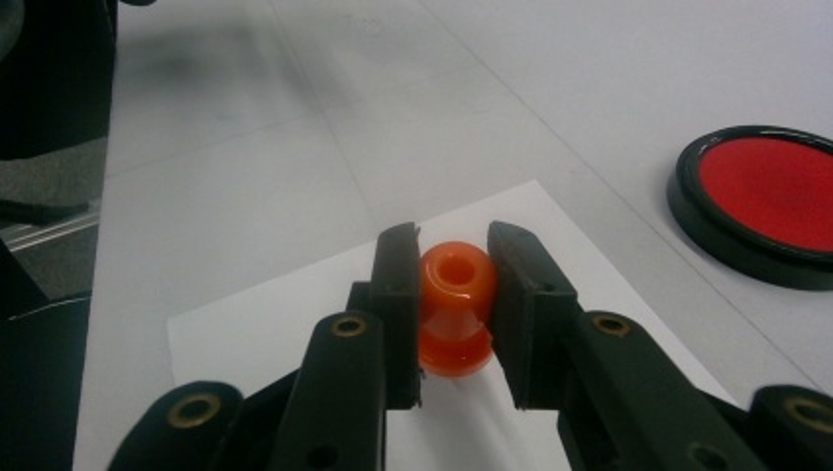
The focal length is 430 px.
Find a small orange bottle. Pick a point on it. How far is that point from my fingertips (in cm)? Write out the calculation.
Where the fingertips would meet: pixel (449, 259), depth ≈ 11.2 cm
Small orange bottle: pixel (458, 275), depth ≈ 8.6 cm
Forward = object depth - fingertip depth = 8.6 - 11.2 = -2.6 cm
Right of the fingertips ≈ 0.0 cm
Down from the fingertips ≈ 0.2 cm
Distance = √(forward² + right² + down²) = √((-2.6)² + 0.0² + 0.2²) = 2.6 cm
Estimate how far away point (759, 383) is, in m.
0.12
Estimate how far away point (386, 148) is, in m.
0.20
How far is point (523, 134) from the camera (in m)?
0.20
